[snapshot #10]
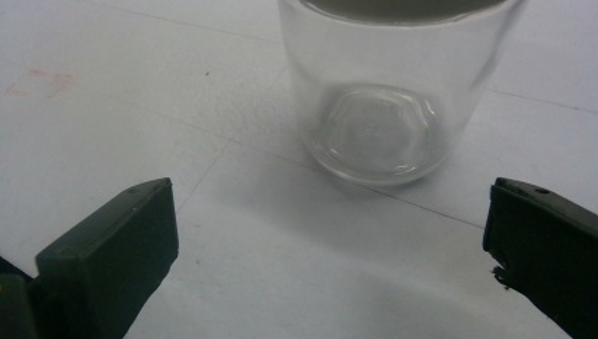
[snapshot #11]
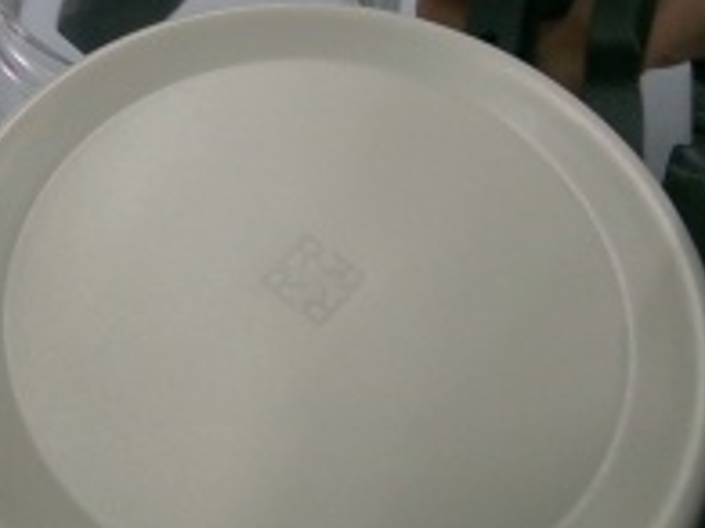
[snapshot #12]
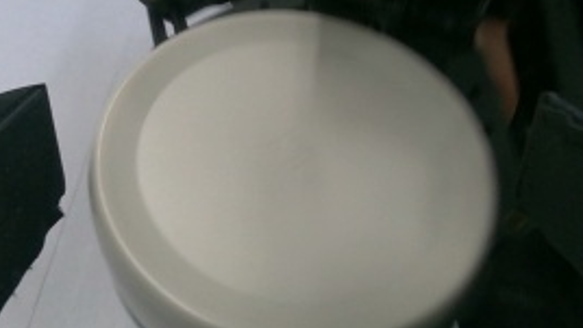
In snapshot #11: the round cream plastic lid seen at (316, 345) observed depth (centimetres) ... 7.8
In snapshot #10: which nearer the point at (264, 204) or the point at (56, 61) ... point at (264, 204)
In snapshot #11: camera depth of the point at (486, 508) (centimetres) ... 7.4
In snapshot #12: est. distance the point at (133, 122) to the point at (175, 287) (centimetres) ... 3.0
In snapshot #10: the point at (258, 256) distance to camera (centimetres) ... 14.9
